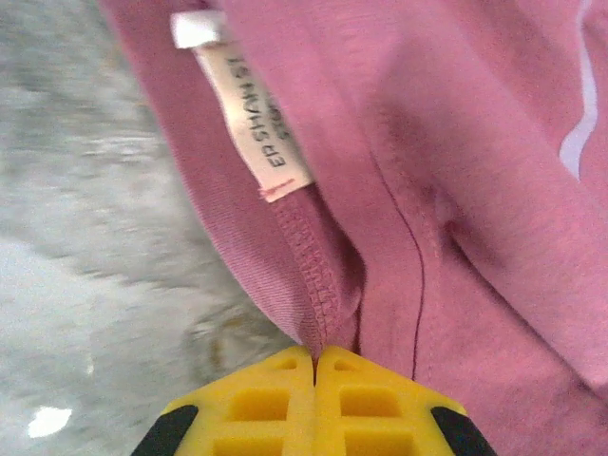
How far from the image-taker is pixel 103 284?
87mm

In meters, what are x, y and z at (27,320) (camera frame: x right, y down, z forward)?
(-0.064, 0.021, 0.083)

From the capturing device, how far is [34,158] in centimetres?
8.2

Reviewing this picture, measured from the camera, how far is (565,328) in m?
0.11

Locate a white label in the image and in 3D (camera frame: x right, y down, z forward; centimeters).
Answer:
[249, 120], at (-1.4, -2.6, 8.9)

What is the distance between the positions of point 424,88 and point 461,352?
0.07 meters

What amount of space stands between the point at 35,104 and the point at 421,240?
9.8cm

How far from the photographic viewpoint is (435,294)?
0.336 feet

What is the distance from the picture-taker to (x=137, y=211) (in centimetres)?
8.8

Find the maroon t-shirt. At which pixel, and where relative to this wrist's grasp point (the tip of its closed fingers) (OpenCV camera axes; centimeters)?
[399, 191], offset (2.3, -4.5, 0.6)

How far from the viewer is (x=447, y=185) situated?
98 mm

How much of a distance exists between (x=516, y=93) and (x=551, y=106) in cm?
1.3

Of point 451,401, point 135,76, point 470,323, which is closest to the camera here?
point 451,401

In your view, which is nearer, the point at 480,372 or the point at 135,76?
the point at 135,76

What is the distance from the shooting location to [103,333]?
88 mm

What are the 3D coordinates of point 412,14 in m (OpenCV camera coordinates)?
(0.026, -0.054, 0.093)

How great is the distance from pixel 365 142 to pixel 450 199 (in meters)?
0.03

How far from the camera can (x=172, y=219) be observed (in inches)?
3.56
